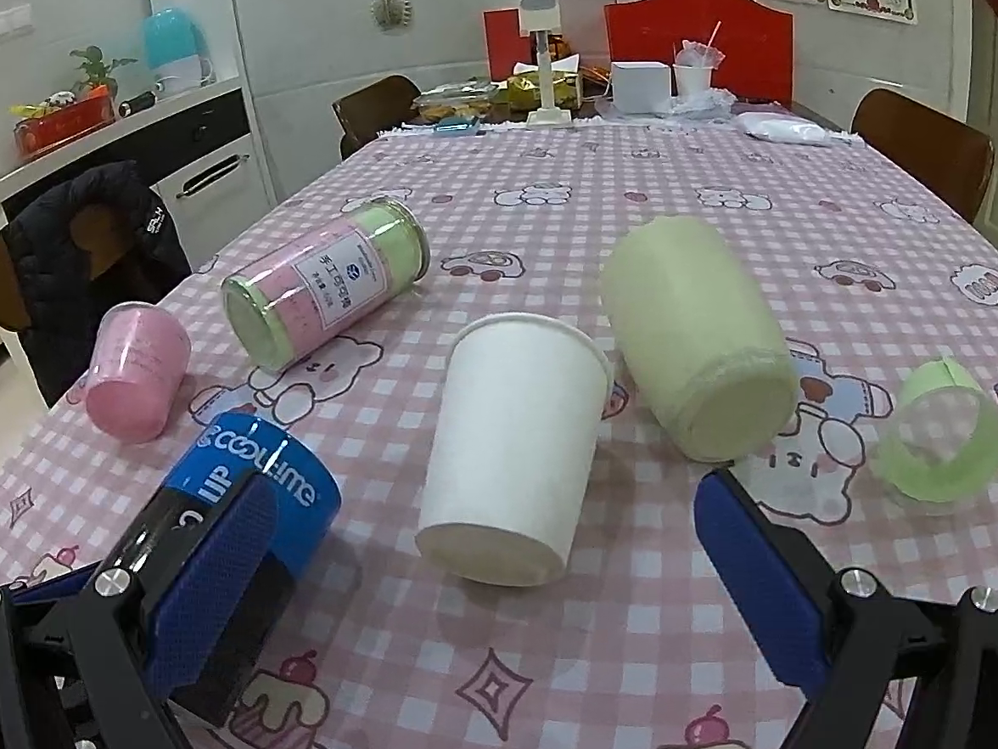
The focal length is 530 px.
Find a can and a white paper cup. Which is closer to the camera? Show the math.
Can: pixel (284, 304), depth ≈ 28.5 cm
White paper cup: pixel (529, 384), depth ≈ 18.8 cm
Depths: 18.8 < 28.5
Closer: white paper cup
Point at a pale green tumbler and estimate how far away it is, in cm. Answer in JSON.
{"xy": [699, 338], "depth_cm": 19.3}
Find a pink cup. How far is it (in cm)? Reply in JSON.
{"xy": [143, 350], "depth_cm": 26.4}
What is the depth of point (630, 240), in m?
0.254
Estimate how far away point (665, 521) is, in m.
0.197
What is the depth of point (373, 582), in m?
0.189
